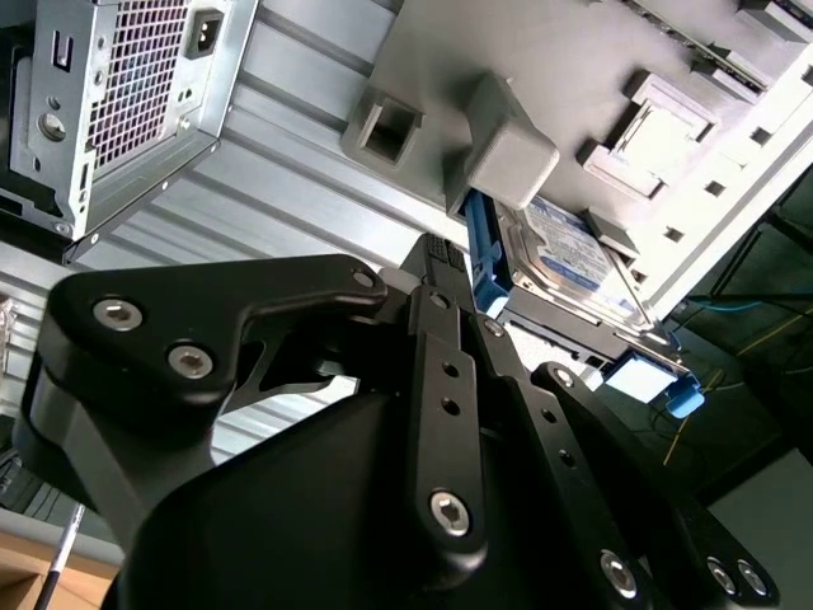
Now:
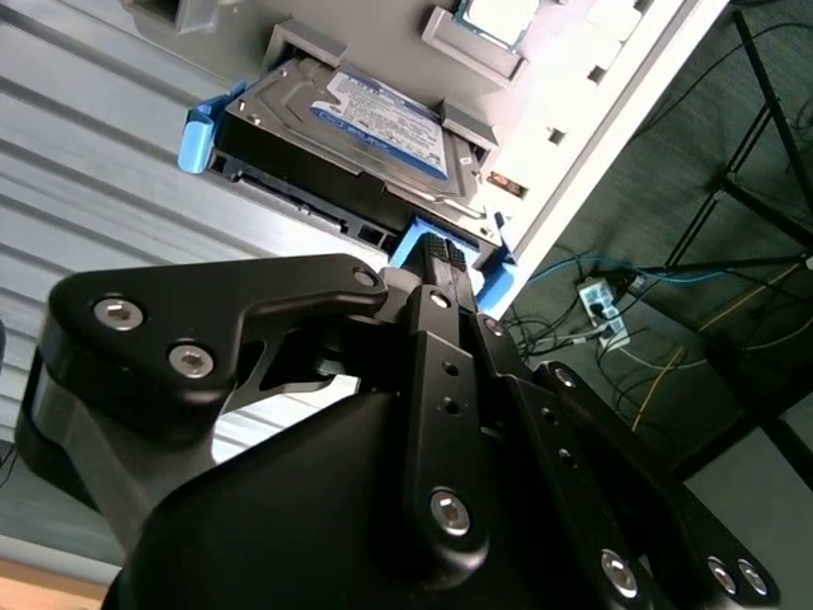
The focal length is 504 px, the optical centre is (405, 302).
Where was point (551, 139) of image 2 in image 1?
[670, 236]
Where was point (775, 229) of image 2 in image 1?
out of view
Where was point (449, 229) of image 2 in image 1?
[654, 360]
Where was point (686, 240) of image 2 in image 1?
[731, 270]
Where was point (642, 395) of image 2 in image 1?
hidden
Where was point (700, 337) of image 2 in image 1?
[738, 361]
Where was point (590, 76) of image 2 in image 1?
[708, 189]
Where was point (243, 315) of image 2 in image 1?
on the gripper
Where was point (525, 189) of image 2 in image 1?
[644, 276]
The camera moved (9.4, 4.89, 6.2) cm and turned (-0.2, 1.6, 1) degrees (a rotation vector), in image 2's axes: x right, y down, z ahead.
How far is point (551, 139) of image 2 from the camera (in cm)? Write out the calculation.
In image 1: (670, 236)
Lens distortion: small
With the camera's turn undone = (670, 236) rotated by (0.2, -1.6, -1) degrees = (651, 231)
Shift in x = 651 - 551 = 100 px
Pixels from centre = 651 - 405 = 246 px
Depth = (focal length × move right - pixels from centre × move ahead) / shift = (504 × 9.4 - 246 × 6.2) / 100 = (4737.6 - 1525.2) / 100 = 3212.4 / 100 = 32.1 cm
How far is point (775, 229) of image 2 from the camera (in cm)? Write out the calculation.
In image 1: out of view, so can't triangulate
Estimated depth ≈ 119.9 cm
